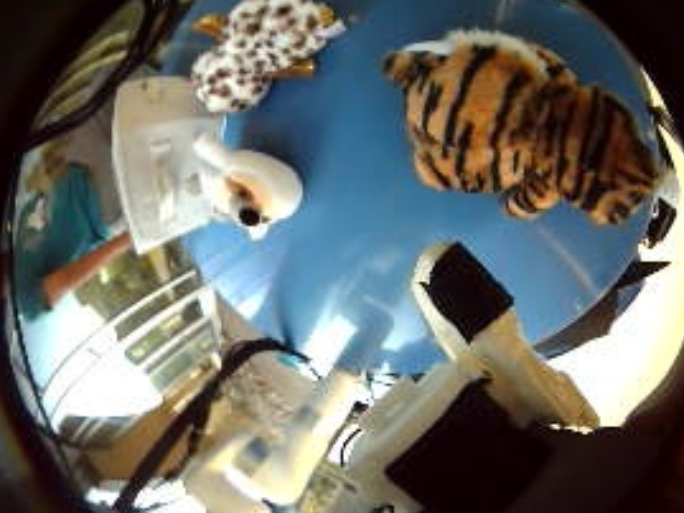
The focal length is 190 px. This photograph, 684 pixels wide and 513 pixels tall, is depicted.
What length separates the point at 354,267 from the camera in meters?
0.222

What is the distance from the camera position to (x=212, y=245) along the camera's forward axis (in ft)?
1.317

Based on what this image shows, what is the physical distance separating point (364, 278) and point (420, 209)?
10.0cm

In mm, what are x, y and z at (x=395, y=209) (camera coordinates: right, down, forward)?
(48, -43, 169)

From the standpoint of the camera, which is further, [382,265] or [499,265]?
[382,265]

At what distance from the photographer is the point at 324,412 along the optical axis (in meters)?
0.311

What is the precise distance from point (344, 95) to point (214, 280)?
545mm

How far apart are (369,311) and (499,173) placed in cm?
20.3

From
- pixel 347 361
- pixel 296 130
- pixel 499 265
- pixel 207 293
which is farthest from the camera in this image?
pixel 207 293

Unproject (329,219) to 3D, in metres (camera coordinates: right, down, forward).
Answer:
(-0.014, -0.041, 0.211)

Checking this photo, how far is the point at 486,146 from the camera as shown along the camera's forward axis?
0.068 meters

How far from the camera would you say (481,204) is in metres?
0.129

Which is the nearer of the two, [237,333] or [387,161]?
[387,161]

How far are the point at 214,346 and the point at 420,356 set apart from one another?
17.310 ft

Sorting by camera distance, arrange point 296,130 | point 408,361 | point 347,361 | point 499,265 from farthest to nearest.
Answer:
1. point 347,361
2. point 408,361
3. point 296,130
4. point 499,265

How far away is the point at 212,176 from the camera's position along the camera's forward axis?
0.177 meters

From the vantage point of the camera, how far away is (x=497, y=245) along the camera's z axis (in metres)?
0.134

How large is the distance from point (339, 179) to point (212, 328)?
4.501 m

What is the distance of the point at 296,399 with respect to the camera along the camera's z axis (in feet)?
10.769

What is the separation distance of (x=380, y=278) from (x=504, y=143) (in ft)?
0.554

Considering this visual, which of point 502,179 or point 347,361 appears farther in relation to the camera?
point 347,361

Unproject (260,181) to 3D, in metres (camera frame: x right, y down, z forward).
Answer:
(-0.070, -0.065, 0.155)

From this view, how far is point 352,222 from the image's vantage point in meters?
0.199
